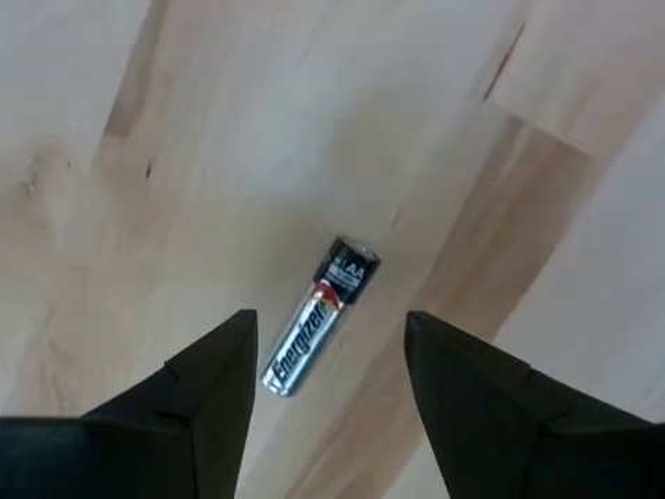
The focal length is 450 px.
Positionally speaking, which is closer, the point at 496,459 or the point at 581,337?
the point at 496,459

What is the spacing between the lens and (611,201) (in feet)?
0.412

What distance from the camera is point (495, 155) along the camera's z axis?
124 millimetres

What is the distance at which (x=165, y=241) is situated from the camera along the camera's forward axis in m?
0.131

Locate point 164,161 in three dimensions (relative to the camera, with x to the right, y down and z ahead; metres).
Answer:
(-0.049, -0.025, 0.125)

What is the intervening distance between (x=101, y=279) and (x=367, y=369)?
0.087m

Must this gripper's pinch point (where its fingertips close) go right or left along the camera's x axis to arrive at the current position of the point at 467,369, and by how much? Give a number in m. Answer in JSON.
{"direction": "right", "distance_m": 0.022}

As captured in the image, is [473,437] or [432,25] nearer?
[473,437]

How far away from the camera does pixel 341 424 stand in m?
0.144

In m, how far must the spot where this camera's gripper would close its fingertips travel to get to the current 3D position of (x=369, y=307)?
0.027

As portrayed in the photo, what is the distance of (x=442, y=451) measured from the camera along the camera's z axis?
88mm

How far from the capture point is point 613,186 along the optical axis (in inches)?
4.91

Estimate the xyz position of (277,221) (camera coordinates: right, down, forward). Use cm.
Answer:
(-1.6, -0.8, 12.9)

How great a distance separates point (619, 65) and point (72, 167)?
150mm

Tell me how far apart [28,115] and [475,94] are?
0.125 m

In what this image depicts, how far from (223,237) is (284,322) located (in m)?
0.032

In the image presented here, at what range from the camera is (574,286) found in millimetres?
131

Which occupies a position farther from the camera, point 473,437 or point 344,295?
point 344,295

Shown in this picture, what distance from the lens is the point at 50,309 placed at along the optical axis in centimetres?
13.7

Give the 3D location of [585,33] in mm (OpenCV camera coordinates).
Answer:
(62, -53, 116)

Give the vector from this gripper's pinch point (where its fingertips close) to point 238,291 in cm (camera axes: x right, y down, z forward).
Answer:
(-2.9, -0.7, 2.4)

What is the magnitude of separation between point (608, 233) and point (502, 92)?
4.8 centimetres

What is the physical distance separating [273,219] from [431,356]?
6.1 centimetres

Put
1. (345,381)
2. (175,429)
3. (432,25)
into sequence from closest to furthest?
1. (175,429)
2. (432,25)
3. (345,381)

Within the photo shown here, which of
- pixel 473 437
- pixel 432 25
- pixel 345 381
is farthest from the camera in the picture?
pixel 345 381

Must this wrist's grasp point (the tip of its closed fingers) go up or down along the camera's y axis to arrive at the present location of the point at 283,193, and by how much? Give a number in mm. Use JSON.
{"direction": "up", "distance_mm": 36}

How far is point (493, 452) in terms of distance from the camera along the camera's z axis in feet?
0.229
